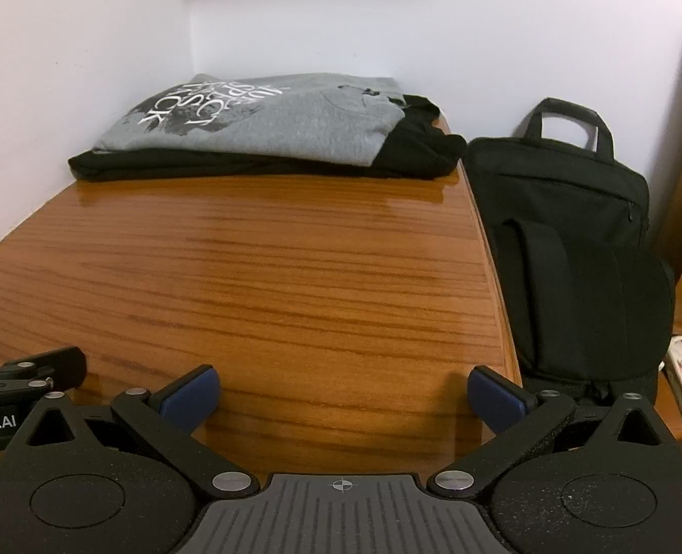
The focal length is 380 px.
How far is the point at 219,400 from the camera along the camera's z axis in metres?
0.148

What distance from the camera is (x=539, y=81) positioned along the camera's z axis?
46.2cm

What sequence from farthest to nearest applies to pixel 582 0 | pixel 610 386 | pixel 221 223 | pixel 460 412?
1. pixel 582 0
2. pixel 610 386
3. pixel 221 223
4. pixel 460 412

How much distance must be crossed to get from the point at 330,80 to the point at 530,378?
45.3cm

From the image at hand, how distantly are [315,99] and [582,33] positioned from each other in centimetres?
44.6

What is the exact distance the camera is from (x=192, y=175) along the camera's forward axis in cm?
32.6

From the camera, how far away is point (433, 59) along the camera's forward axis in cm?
48.6

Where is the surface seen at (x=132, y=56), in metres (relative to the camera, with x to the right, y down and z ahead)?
(-0.283, -0.300, 0.392)

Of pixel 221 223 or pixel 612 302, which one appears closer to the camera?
pixel 221 223

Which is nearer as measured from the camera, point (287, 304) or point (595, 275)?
point (287, 304)

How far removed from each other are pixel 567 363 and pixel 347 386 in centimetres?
29.1

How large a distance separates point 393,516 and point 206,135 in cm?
35.0

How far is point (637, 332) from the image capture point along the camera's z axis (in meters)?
0.334

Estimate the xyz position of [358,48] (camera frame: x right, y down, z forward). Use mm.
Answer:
(26, -345, 498)

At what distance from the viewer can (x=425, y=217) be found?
265 millimetres

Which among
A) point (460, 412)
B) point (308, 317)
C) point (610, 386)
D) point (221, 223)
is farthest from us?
point (610, 386)

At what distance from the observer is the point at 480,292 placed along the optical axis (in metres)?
0.201

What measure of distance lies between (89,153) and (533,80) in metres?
0.610

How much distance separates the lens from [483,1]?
0.414 metres

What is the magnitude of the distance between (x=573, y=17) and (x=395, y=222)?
0.488m

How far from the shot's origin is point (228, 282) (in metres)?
0.209

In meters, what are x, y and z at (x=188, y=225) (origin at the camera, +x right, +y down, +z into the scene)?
(-0.112, -0.038, 0.260)

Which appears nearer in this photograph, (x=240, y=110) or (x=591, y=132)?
(x=240, y=110)
